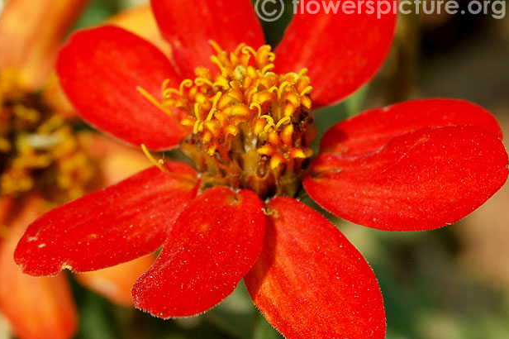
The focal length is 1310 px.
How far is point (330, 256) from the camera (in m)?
0.099
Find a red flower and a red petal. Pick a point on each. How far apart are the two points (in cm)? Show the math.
Red flower: pixel (259, 155), depth ≈ 10.4 cm
Red petal: pixel (412, 179), depth ≈ 9.8 cm
Gap in the image plane ≈ 1.2 cm
Depth gap = 10.4 - 9.8 = 0.6 cm
Distance = √(gap in the image plane² + depth gap²) = √(1.2² + 0.6²) = 1.3 cm
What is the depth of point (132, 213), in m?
0.102
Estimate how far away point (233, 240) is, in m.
0.098
